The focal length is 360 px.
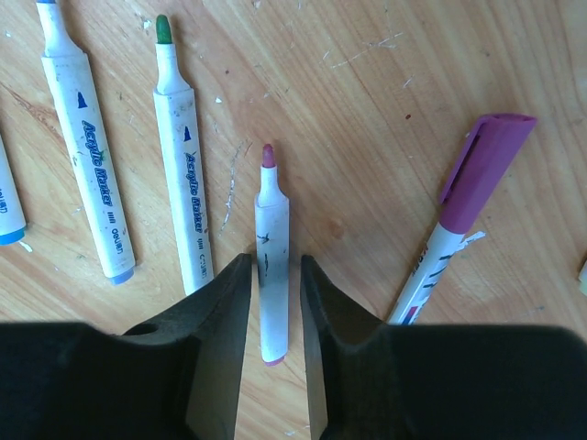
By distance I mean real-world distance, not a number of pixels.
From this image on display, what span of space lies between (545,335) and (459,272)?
0.121 metres

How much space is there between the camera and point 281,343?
166 mm

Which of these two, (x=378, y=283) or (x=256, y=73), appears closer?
(x=256, y=73)

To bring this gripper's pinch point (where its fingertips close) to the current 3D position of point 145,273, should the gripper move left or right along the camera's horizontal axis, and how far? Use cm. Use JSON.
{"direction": "left", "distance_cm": 6.1}

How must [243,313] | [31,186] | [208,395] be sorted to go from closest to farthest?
[208,395]
[243,313]
[31,186]

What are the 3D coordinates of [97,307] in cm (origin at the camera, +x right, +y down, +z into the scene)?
(-9.9, 4.6, 18.1)

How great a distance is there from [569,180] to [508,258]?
36mm

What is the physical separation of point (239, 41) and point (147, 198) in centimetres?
7.0

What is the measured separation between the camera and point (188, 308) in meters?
0.089

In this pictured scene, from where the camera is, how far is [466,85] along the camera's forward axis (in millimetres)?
106

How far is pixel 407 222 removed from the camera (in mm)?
135

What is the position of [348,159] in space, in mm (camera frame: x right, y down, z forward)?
(20, -20, 123)

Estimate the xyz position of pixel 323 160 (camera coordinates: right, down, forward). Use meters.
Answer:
(0.011, -0.020, 0.124)

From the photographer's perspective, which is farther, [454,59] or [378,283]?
[378,283]

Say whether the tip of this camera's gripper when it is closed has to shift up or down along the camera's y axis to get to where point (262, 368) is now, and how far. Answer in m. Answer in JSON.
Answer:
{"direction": "down", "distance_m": 0.064}

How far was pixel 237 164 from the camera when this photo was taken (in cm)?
12.9

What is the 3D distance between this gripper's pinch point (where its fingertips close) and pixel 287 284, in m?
0.010

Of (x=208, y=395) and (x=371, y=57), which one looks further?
(x=371, y=57)

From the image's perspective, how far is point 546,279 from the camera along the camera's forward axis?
0.468 ft

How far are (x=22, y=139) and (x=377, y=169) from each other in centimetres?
13.1

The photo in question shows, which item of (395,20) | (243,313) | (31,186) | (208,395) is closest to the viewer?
(208,395)

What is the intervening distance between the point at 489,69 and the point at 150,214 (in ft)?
0.424

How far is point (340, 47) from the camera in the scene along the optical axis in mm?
104

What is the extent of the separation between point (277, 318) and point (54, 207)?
105 mm

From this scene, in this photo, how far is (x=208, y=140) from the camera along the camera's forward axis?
4.90 inches

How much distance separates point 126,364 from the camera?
0.044m

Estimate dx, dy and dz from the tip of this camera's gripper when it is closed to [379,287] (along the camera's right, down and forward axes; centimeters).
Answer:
(4.5, 1.1, 0.5)
